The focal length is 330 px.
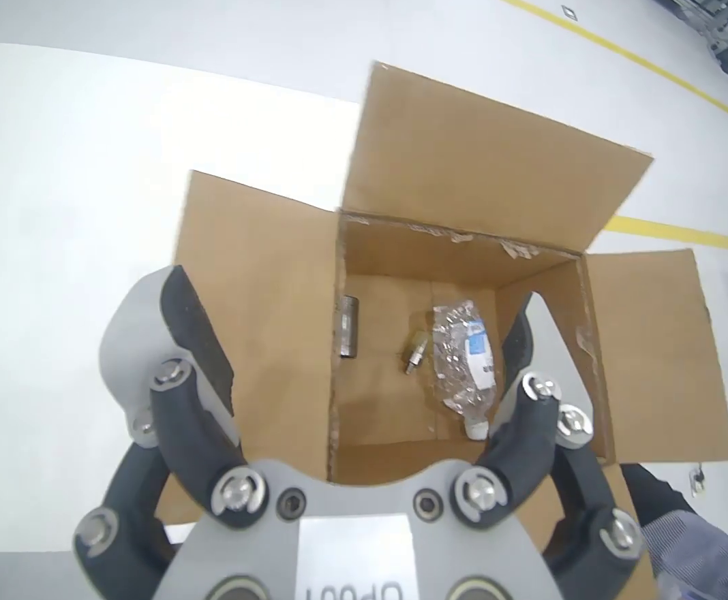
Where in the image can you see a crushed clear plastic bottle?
(465, 366)

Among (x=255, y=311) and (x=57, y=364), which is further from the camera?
(x=57, y=364)

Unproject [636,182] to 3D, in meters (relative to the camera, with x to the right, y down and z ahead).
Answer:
(0.284, -0.121, 0.315)

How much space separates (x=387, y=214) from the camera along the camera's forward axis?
0.987 ft

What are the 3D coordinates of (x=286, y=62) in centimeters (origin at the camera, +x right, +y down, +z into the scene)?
(-30.9, -94.2, 121.7)

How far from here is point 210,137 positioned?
432 mm

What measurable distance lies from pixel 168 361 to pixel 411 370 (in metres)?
0.39

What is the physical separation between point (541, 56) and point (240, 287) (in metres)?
2.46

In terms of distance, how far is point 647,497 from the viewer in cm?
67.9

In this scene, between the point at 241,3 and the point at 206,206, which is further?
the point at 241,3

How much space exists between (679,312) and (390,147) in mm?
366

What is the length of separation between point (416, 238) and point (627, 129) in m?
2.57

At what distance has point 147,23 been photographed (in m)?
1.06

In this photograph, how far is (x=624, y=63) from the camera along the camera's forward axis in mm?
2173

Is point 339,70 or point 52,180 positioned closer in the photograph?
point 52,180

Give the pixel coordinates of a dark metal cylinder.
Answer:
(350,335)

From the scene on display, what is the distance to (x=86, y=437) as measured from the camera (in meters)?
0.33

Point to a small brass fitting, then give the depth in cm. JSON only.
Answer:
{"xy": [414, 355], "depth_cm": 44.1}

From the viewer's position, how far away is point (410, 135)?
0.819 ft

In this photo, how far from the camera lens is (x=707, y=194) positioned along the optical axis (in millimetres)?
2169
